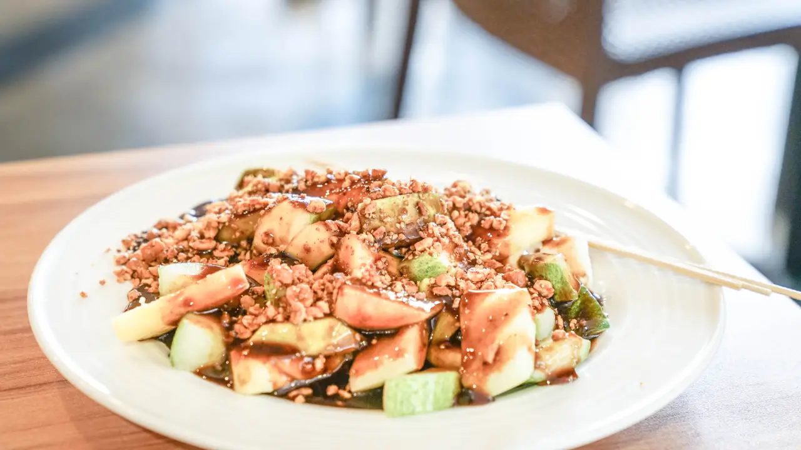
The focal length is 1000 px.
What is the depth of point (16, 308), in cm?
41.4
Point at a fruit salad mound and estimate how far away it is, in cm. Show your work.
Position in the image: (365, 292)
Edge pixels: (116, 276), (601, 304)
Span in pixels = sqrt((601 - 116)^2 + (304 - 276)^2) = 486 px
Real span ≈ 18.0 cm
Depth = focal length * real span / span in pixels = 1000 * 18.0 / 486 = 37.0 cm
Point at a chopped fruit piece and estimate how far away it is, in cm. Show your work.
Position in the image: (180, 306)
Edge pixels: (116, 333), (246, 277)
Span in pixels = sqrt((246 - 116)^2 + (333 - 277)^2) = 142 px
Real span ≈ 5.1 cm
Depth = focal length * real span / span in pixels = 1000 * 5.1 / 142 = 35.9 cm
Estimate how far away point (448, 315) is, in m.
0.365
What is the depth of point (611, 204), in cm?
46.2
